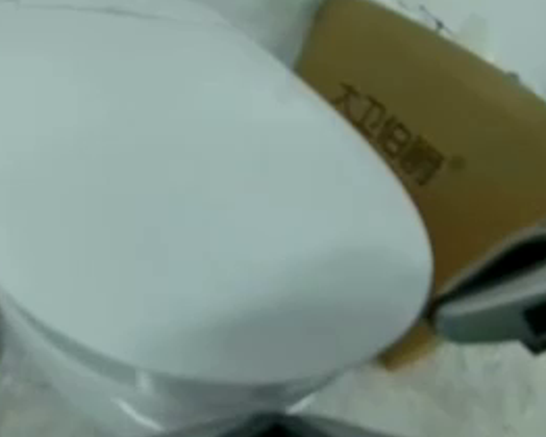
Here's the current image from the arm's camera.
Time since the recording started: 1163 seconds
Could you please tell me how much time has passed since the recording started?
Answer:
1163 seconds have passed since the recording started.
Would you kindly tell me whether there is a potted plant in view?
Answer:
No, there isn't.
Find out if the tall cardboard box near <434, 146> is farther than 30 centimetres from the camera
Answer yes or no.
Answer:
Yes
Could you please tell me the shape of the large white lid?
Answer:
Oval with a rounded end
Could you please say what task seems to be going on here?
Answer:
The gripper seems to be reaching for the edge of a white toilet lid, perhaps to lift it.
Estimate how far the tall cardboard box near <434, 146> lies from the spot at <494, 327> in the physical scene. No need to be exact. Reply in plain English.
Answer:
About 53 centimetres.
